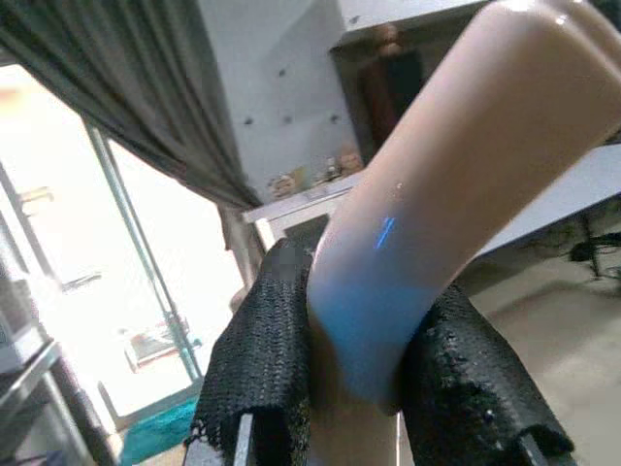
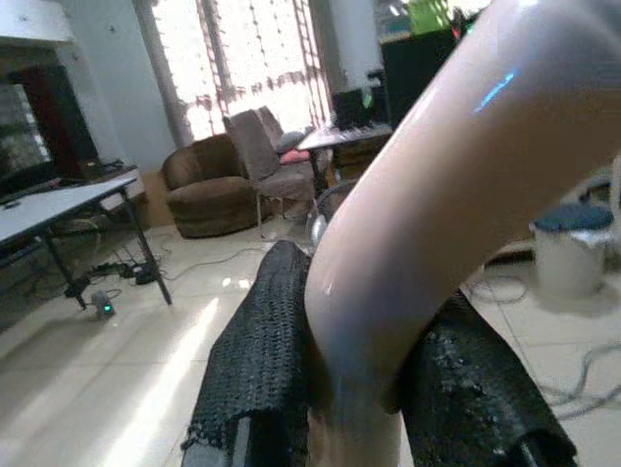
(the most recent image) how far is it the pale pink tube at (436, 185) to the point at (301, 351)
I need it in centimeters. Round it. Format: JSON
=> {"value_cm": 3}
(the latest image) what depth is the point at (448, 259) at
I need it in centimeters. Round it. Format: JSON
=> {"value_cm": 6}
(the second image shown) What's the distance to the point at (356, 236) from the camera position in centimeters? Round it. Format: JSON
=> {"value_cm": 6}
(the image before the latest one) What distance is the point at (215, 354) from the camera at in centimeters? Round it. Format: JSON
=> {"value_cm": 6}
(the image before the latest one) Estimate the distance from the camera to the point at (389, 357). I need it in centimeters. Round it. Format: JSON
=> {"value_cm": 7}
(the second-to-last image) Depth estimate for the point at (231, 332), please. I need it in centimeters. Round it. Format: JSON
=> {"value_cm": 6}
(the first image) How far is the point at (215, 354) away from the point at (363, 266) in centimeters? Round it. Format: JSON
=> {"value_cm": 3}
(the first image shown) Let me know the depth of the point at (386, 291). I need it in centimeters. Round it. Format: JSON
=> {"value_cm": 6}
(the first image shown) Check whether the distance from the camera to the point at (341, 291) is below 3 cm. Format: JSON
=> {"value": false}
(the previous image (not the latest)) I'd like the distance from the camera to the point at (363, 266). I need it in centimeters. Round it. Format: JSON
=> {"value_cm": 6}
